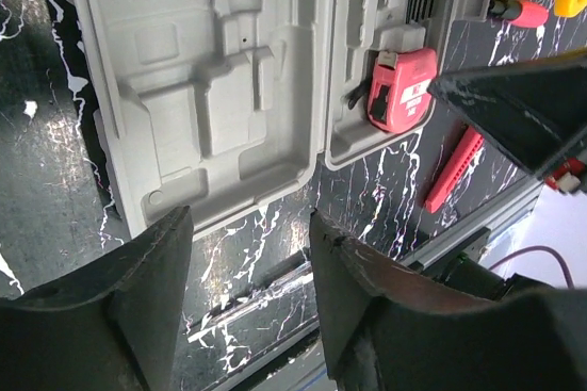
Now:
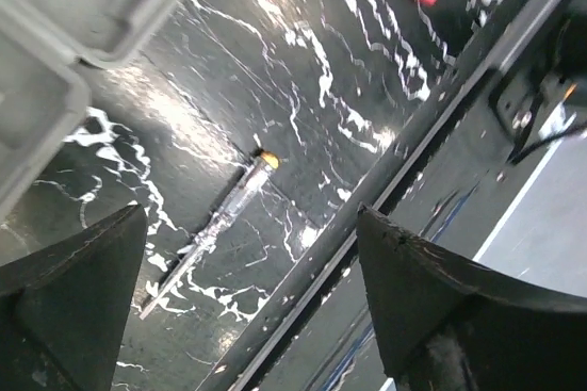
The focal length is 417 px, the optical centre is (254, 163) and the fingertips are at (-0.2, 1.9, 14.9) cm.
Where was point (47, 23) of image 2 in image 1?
[324, 123]
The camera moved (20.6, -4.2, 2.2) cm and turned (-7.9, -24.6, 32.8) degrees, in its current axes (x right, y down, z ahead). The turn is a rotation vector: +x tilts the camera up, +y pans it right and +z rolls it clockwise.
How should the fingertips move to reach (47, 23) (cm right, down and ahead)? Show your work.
Match in image 1: (324, 123)
Lens distortion: small
Corrected for the turn = (324, 123) rotated by (7.9, 24.6, -32.8) degrees = (469, -41)
Shift in x = 469 − 47 = 422 px
Pixels from centre = 469 − 254 = 215 px
Depth = (focal length × move right − pixels from centre × move ahead) ÷ shift = (417 × 20.6 − 215 × 2.2) ÷ 422 = (8590.2 − 473) ÷ 422 = 8117.2 ÷ 422 = 19.2 cm
Right of the camera = (x − centre x) × depth ÷ focal length = (47 − 254) × 19.2 ÷ 417 = -9.5 cm
Down from the camera = (y − centre y) × depth ÷ focal length = (23 − 163) × 19.2 ÷ 417 = -6.4 cm
Offset = (right, down, depth) − fingertips = (-9.5, -6.4, 19.2) − (-0.2, 1.9, 14.9) = (-9.3, -8.3, 4.3) cm
Would the fingertips close on that exact spot? no
